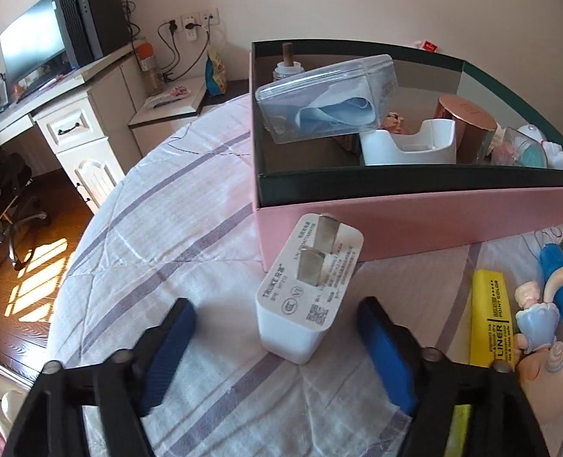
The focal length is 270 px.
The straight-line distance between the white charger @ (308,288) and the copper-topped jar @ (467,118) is 5.9 inches.
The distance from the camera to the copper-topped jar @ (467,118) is 5.0 inches.
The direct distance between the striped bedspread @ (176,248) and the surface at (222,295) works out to 1.6 inches.
